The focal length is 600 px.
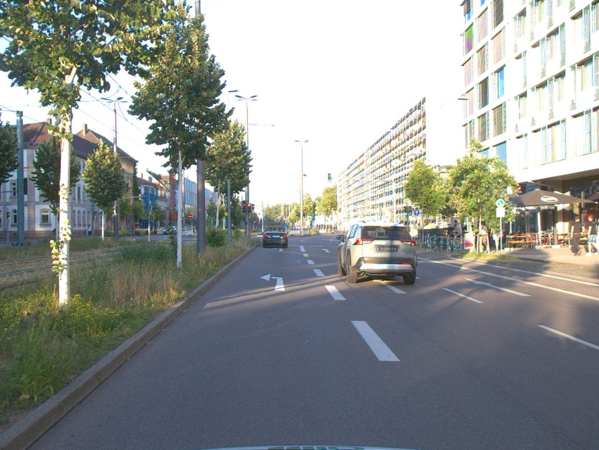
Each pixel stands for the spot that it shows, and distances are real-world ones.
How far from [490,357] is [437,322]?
2.75m

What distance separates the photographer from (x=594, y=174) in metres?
38.3

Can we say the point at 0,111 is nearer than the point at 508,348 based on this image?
No

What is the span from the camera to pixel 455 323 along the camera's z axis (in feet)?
32.9

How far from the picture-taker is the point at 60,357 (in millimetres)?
5581

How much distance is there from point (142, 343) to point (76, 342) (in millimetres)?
949

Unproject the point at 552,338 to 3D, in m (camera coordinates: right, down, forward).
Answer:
(3.63, 1.55, 8.78)

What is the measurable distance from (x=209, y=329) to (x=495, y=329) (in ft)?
14.7

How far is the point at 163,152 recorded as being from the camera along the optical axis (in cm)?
1879

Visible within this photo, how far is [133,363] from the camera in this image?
6.60m

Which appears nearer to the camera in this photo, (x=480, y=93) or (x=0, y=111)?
(x=0, y=111)

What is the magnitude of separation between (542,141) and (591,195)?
20.1 ft

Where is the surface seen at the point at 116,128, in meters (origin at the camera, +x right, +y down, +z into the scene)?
(-16.53, -8.29, 54.12)

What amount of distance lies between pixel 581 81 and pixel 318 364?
3467cm

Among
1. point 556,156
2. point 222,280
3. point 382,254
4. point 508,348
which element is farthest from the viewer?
point 556,156

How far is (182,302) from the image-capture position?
11.0 metres

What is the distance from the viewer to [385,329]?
9.46m

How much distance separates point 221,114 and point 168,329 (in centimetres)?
1108

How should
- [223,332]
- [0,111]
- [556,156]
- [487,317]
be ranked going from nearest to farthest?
[223,332] < [487,317] < [0,111] < [556,156]

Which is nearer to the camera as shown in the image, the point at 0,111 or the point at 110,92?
the point at 110,92

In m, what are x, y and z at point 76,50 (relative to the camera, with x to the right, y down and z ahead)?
(-3.00, -2.23, 8.05)

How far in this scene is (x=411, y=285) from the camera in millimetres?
16485

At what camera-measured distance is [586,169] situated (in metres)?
34.9
